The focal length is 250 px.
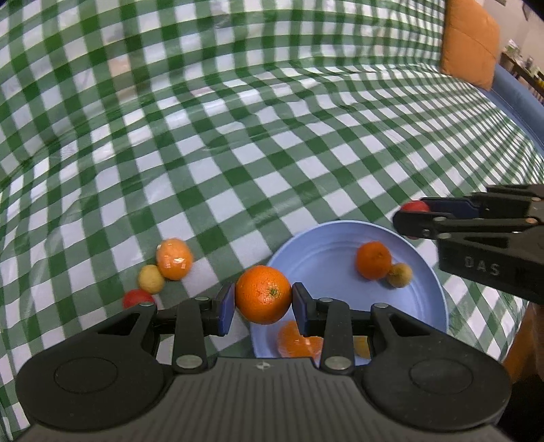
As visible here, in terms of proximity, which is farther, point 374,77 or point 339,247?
point 374,77

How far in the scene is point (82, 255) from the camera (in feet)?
0.751

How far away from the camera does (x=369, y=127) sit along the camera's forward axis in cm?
37.2

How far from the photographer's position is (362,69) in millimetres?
501

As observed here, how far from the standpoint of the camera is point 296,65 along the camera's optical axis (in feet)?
1.484

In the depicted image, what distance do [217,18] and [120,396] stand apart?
482 mm

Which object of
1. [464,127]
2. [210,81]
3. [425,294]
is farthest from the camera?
[464,127]

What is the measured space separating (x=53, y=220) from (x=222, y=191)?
233 mm

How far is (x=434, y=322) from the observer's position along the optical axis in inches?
8.15

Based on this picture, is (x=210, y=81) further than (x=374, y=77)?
No

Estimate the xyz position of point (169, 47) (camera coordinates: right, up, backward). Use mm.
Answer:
(-155, 292, -315)

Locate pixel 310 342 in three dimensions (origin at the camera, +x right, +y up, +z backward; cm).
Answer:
(3.5, -9.0, -17.9)

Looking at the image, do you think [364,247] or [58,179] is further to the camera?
[58,179]

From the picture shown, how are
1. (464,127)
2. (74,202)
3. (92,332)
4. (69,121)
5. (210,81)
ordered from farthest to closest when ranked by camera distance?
(464,127), (210,81), (69,121), (74,202), (92,332)

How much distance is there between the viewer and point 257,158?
1.030 ft

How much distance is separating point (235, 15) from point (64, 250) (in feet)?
1.470

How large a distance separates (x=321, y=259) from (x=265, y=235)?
0.204 ft

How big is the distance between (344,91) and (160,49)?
0.342 meters

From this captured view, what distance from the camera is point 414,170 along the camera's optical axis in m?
0.338

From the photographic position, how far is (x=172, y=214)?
0.267m

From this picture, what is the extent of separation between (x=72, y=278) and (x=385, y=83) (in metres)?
0.684

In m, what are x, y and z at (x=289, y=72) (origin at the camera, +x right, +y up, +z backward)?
(0.049, 0.307, -0.436)

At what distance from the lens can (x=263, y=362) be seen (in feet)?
0.198
